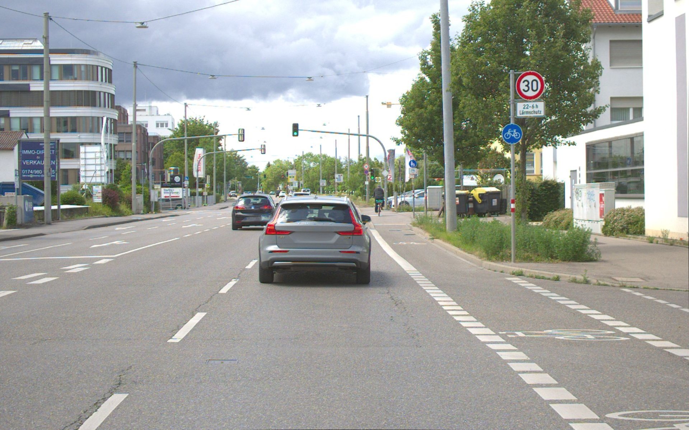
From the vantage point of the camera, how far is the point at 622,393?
924cm

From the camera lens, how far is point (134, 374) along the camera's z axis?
33.0 ft

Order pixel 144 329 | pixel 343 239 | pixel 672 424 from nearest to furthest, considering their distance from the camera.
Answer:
pixel 672 424, pixel 144 329, pixel 343 239

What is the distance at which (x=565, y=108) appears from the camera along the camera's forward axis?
30.3 m

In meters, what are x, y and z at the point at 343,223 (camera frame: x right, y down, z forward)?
(0.03, 0.20, 19.14)

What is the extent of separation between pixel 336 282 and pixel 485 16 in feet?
38.7

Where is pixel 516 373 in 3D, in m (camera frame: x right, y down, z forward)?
(1.46, 1.35, 10.26)

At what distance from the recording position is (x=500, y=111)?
28.7 meters

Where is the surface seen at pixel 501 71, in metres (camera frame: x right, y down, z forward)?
(3.72, -3.23, 28.70)

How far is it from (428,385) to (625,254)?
18435 mm

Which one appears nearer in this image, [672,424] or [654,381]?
[672,424]

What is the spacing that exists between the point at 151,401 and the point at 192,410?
1.47 ft

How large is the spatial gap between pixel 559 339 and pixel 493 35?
55.9 feet

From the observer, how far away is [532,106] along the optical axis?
81.6 feet

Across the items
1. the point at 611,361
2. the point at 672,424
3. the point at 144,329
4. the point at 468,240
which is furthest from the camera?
the point at 468,240

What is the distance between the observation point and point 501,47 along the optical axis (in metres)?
28.8

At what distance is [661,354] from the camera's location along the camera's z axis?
11.5m

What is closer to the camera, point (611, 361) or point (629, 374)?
point (629, 374)

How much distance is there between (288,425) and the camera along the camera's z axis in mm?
8175

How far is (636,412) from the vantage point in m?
8.49

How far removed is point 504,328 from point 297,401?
5.05 m

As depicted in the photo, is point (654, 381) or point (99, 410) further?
point (654, 381)

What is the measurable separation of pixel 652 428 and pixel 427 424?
1445mm
